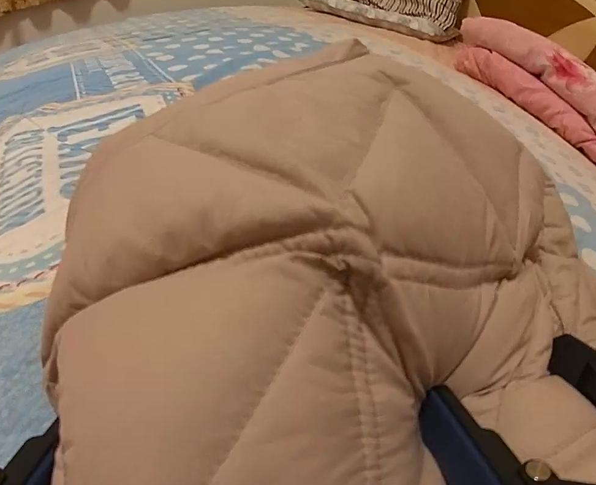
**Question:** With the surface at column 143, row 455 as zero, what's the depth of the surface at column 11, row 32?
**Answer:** Roughly 112.7 cm.

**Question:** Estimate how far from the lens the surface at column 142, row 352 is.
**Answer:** Roughly 7.1 cm.

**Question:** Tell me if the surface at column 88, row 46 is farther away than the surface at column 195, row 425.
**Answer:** Yes.

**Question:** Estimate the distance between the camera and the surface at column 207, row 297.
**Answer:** Roughly 7.7 cm.

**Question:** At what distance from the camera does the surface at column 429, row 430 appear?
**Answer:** Roughly 9.3 cm.

